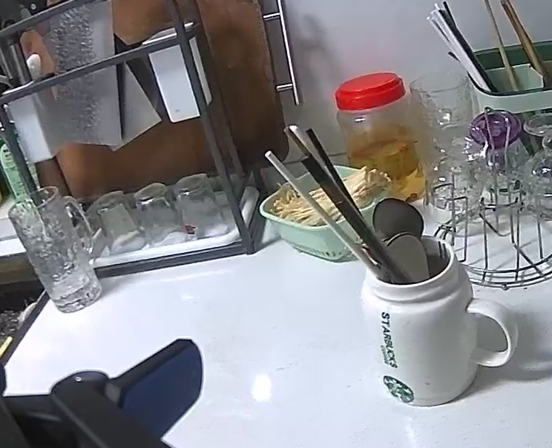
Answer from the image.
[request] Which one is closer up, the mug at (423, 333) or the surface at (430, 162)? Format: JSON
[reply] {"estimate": "mug at (423, 333)"}
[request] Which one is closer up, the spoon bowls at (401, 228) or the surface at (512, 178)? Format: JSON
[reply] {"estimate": "spoon bowls at (401, 228)"}
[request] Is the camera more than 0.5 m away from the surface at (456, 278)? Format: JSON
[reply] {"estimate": false}
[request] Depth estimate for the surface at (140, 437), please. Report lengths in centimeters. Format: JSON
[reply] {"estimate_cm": 7.2}
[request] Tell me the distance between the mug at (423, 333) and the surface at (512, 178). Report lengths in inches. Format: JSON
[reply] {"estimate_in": 10.5}
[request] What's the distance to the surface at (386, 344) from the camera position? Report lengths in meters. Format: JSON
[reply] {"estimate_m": 0.402}
